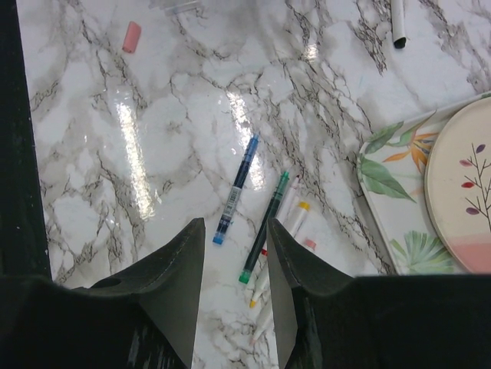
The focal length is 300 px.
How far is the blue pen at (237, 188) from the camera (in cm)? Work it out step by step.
Actual size ≈ 11.5 cm
Endpoints: (217, 244), (257, 135)
Size in pixels = √((257 − 217)² + (244 − 135)²) = 116 px
Depth = focal length × actual size ÷ size in pixels = 300 × 11.5 ÷ 116 = 29.7 cm
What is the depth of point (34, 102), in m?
0.310
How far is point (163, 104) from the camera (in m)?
0.316
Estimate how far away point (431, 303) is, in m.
0.032
